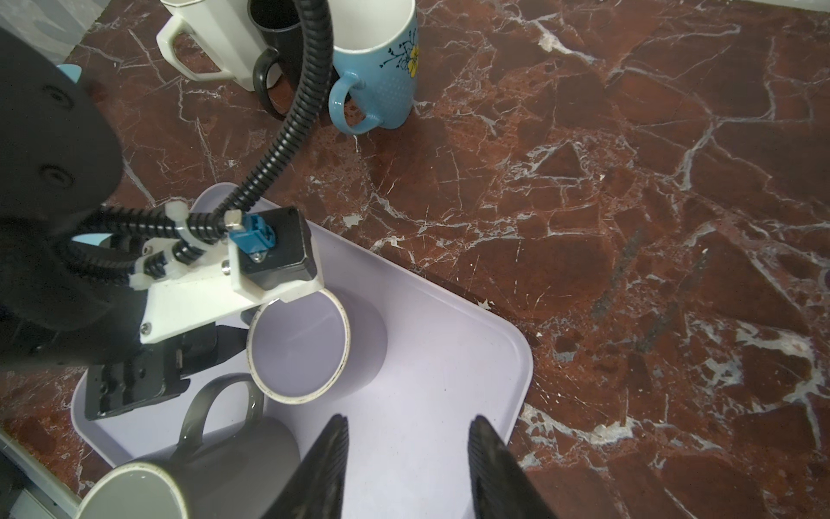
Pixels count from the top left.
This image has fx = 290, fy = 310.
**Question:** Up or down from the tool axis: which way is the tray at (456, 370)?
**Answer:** down

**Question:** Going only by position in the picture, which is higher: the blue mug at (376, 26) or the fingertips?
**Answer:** the blue mug at (376, 26)

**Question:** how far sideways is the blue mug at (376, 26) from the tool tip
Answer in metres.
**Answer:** left: 0.02

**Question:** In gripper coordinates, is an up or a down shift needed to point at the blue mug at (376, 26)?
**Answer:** up

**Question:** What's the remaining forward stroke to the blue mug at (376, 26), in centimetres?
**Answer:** 28

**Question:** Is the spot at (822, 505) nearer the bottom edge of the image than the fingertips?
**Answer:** yes

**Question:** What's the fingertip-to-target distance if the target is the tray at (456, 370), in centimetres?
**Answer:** 17

